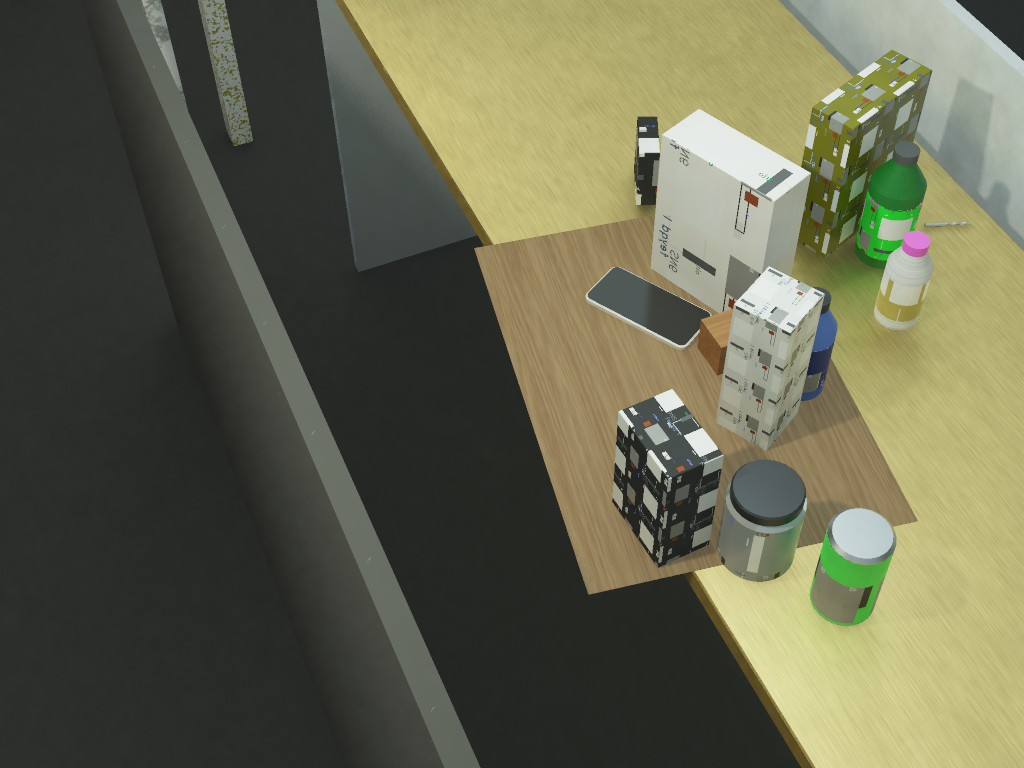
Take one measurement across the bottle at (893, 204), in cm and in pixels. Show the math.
Physical span ≈ 6.4 cm
Edge pixels: (866, 198), (919, 211)
Span in pixels = √((919 − 866)² + (211 − 198)²) = 55 px
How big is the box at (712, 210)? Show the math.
Physical span ≈ 17.6 cm
Edge pixels: (656, 200), (799, 228)
Span in pixels = √((799 − 656)² + (228 − 200)²) = 146 px
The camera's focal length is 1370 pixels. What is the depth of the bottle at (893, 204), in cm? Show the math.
Depth = focal length × physical span / span in pixels = 1370 × 6.4 / 55 = 159.4 cm
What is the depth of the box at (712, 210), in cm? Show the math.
Depth = focal length × physical span / span in pixels = 1370 × 17.6 / 146 = 165.2 cm
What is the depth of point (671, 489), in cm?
133.4
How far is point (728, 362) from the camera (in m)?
1.479
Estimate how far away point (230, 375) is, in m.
1.567
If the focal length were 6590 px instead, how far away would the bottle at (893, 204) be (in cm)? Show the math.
Depth = focal length × physical span / span in pixels = 6590 × 6.4 / 55 = 766.8 cm
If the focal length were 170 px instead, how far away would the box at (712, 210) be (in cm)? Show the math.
Depth = focal length × physical span / span in pixels = 170 × 17.6 / 146 = 20.5 cm
